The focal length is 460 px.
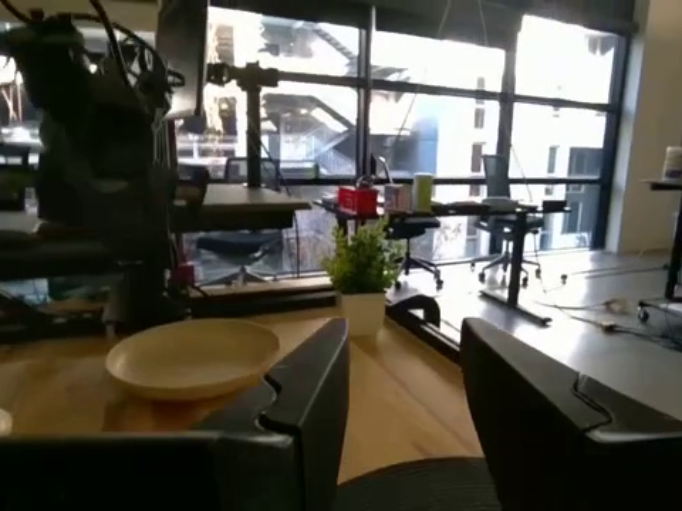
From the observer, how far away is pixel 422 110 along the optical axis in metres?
3.887

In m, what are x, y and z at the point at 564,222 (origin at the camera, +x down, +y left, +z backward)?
(-0.348, -2.331, -4.658)

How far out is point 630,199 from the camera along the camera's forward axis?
462.0 cm

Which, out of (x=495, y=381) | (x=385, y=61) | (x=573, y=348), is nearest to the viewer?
(x=495, y=381)

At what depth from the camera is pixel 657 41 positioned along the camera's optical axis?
4.316m

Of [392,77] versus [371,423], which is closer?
[371,423]

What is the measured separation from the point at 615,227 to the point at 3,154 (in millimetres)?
5328

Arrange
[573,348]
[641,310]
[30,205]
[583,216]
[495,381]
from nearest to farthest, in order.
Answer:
[495,381] < [30,205] < [573,348] < [641,310] < [583,216]

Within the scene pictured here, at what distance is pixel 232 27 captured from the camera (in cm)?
336.9

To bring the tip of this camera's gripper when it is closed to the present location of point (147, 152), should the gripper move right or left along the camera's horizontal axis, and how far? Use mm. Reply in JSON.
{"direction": "left", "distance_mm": 197}

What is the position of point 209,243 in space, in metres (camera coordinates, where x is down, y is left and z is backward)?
(-0.082, 0.887, -3.193)

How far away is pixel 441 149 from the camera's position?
4003mm

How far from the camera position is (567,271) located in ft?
14.151

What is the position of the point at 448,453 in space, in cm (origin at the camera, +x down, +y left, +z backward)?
(18.4, -10.0, -42.1)

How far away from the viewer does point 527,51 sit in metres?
4.134

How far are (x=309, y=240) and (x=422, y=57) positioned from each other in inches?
73.32

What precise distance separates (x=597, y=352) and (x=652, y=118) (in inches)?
123.12

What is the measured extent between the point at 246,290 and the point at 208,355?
0.256 metres

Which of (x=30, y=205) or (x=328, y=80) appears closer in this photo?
(x=30, y=205)

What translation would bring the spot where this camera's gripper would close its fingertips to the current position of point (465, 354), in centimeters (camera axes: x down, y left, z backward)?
(0.3, -1.0, 0.9)

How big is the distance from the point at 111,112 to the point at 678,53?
18.492 feet

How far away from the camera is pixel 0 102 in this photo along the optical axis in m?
2.999

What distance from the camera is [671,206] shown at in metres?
4.635

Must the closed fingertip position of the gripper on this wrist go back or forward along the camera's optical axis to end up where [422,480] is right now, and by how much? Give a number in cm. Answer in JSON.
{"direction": "forward", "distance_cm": 27.3}

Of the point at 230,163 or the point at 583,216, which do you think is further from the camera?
the point at 583,216

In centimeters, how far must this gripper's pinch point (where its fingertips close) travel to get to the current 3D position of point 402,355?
53.9

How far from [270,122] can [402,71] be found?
1.197 metres
